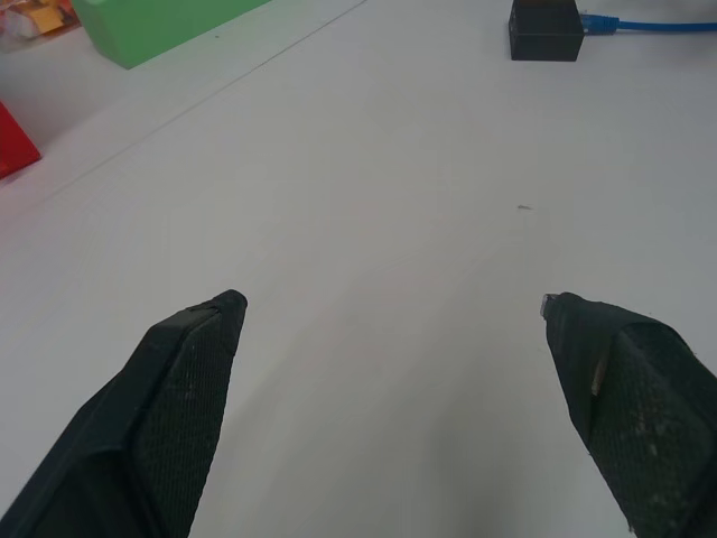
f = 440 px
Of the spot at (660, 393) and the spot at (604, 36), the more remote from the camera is the spot at (604, 36).
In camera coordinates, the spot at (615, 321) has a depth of 7.6cm.
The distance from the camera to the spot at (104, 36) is 38.1cm.
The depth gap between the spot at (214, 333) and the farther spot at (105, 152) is 22.5cm.
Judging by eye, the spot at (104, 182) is 28.9cm from the camera.
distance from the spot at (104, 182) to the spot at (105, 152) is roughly 3.4cm
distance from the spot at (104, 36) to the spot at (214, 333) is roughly 41.5cm
